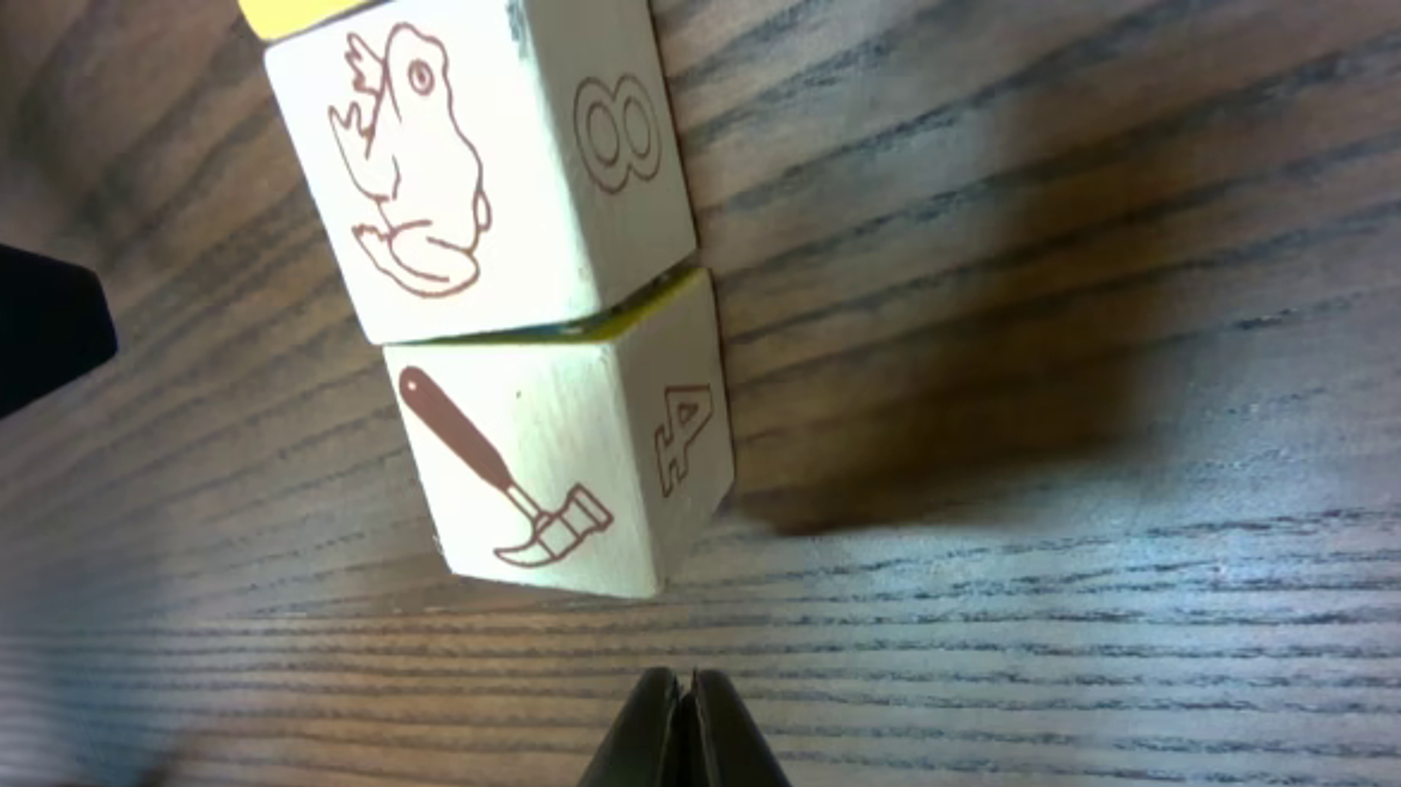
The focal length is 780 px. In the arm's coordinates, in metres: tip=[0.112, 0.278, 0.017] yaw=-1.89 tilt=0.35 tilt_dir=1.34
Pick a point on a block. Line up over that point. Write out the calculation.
Block: pixel (570, 429)
Spot straight below the gripper: (745, 577)
Error right in the image ≈ -0.012 m
Error up in the image ≈ 0.037 m
Image right, in the arm's axes = (cos(yaw), sin(yaw)) = (cos(-1.89), sin(-1.89)) = (-0.314, -0.949)
Image up, in the arm's axes = (-sin(yaw), cos(yaw)) = (0.949, -0.314)
Move = error right · image right + error up · image up = -0.012 · (-0.314, -0.949) + 0.037 · (0.949, -0.314) = (0.039, 0.000) m
Target = tip + move = (0.112, 0.278) + (0.039, 0.000) = (0.151, 0.278) m
Distance to move = √(0.039² + 0.000²) = 0.039 m
Lined up to begin with (within 0.02 m)? 0.039 ≥ 0.02, so no
